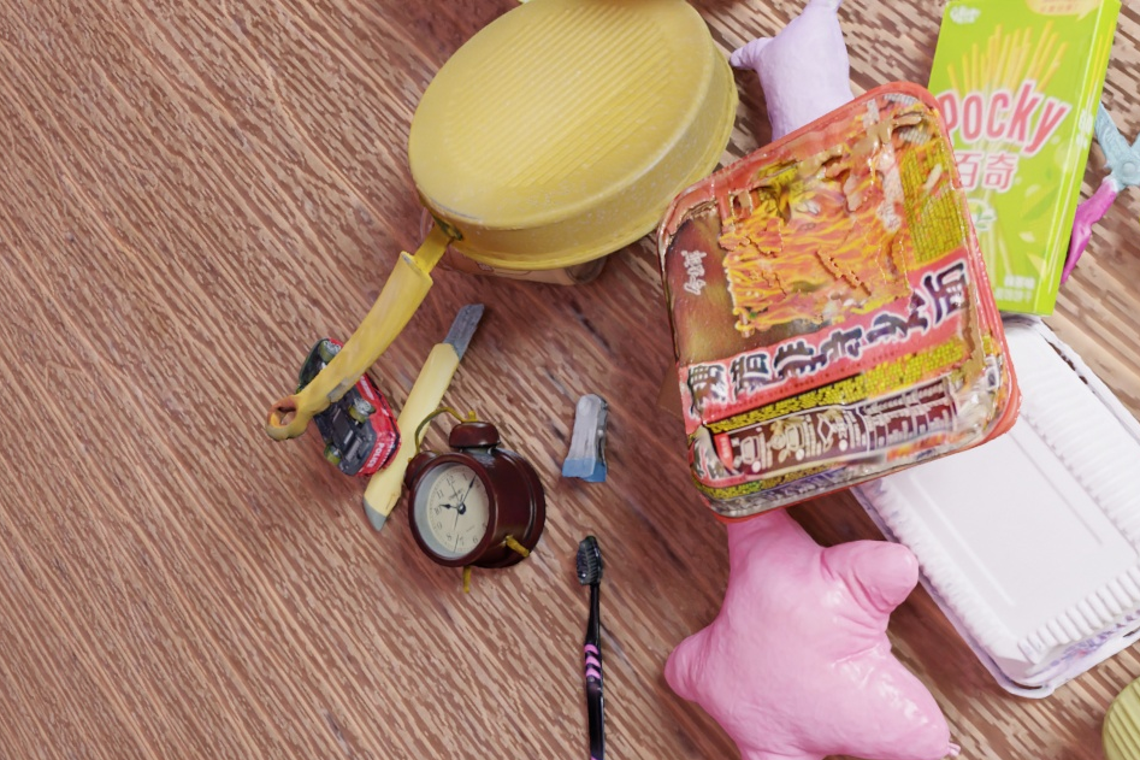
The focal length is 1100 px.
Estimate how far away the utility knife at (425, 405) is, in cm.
78.4
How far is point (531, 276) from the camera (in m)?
0.686
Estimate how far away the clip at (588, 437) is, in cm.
71.1
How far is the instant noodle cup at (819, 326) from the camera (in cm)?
54.7
